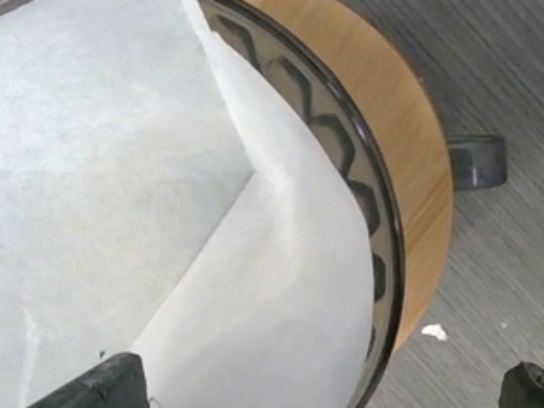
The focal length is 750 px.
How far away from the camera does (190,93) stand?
118 mm

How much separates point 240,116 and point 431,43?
6.87 inches

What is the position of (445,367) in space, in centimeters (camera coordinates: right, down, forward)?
(7.0, 6.6, 29.1)

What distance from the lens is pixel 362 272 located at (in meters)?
0.116

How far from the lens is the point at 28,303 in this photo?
0.131 m

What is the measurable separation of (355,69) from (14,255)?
0.097 m

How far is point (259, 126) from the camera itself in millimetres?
116

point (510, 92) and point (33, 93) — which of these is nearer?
point (33, 93)

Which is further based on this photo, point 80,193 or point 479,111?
point 479,111

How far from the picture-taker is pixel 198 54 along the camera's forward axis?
0.382 feet

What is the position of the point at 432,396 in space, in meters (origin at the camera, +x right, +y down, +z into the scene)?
(0.066, 0.079, 0.294)

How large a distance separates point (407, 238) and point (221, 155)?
8.7 centimetres

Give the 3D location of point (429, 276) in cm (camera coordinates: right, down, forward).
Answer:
(4.2, 1.9, 19.2)

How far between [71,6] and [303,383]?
0.069 metres

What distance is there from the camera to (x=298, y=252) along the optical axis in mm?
118

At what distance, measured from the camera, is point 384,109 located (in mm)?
188

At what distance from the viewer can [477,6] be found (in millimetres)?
267

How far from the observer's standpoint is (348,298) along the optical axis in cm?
11.7

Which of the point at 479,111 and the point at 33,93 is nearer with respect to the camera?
the point at 33,93

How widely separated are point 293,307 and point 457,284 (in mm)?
179
